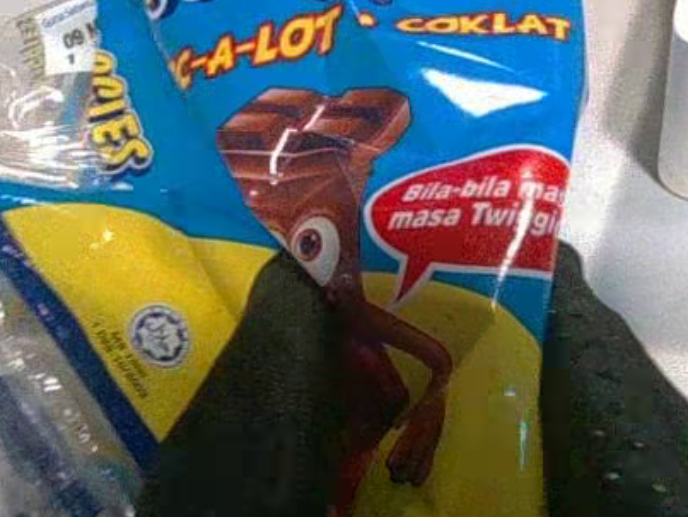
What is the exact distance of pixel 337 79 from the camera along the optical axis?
8.4 cm

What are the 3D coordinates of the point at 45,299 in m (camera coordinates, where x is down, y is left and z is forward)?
(0.006, 0.046, 0.109)

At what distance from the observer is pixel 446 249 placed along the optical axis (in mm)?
71

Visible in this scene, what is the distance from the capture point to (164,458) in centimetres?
6.4

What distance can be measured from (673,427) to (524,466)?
0.014 metres

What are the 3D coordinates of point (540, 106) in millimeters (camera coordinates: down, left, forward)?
(-16, -21, 74)

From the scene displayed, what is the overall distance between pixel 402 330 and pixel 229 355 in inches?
0.70

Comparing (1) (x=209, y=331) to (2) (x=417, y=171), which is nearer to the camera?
(2) (x=417, y=171)

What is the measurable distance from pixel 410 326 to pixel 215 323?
0.035 m

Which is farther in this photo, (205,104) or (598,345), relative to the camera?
(205,104)

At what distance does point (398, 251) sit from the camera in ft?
0.241

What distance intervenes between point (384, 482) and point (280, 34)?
0.184 feet

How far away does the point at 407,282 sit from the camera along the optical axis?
0.073 meters

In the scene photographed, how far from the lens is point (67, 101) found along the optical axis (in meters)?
0.132

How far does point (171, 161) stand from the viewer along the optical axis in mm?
104

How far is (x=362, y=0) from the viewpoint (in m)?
0.087

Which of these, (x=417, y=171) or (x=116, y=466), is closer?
(x=417, y=171)

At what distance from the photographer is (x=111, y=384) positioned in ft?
0.340

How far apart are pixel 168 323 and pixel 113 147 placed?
32 millimetres

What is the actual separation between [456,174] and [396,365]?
0.021m

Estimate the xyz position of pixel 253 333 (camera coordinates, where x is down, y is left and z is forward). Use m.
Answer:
(0.008, 0.009, 0.072)
